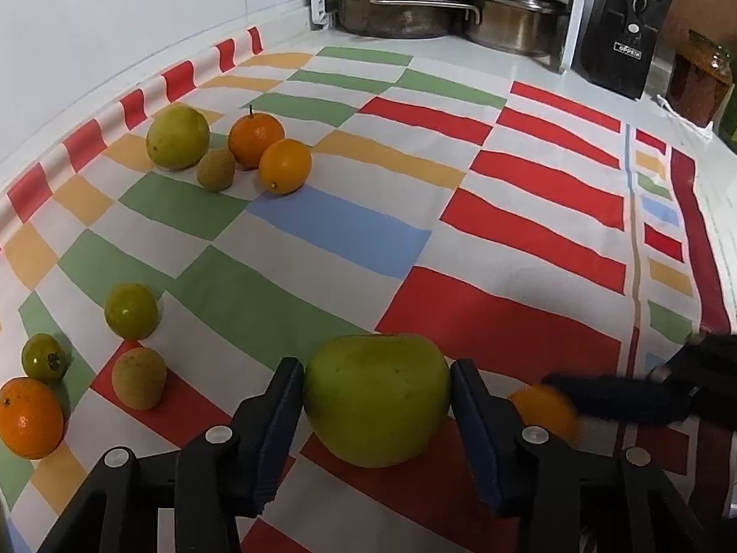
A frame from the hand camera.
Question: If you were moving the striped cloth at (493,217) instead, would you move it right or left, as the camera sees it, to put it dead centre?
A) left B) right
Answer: A)

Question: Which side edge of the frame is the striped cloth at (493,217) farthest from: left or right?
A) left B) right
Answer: A)

